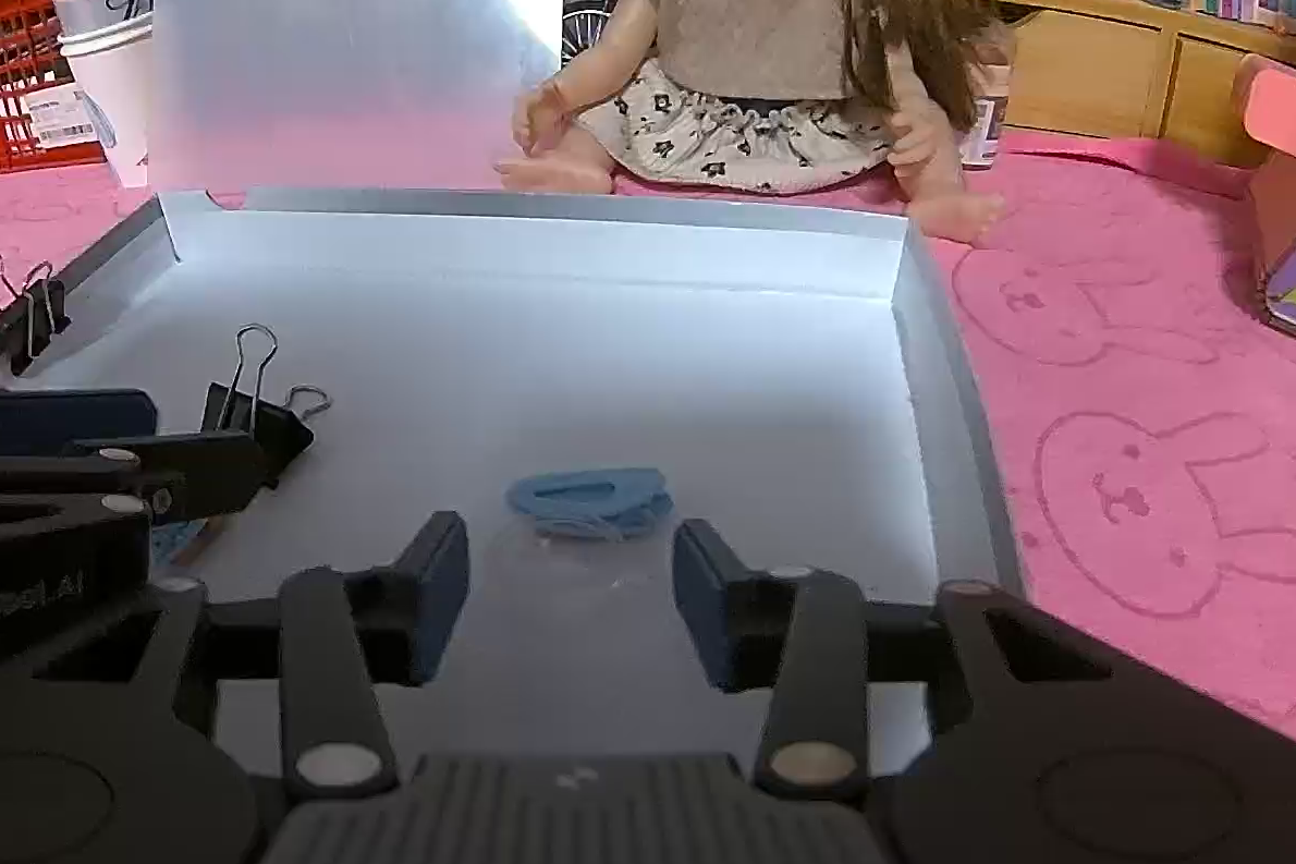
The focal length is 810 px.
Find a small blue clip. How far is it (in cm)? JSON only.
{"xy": [615, 506], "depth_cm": 18.5}
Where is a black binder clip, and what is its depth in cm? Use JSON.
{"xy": [276, 426], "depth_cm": 21.1}
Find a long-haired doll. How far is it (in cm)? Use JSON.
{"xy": [784, 43], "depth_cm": 32.7}
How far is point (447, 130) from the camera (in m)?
0.37
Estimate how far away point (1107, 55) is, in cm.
35.5
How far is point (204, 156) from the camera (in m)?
0.38
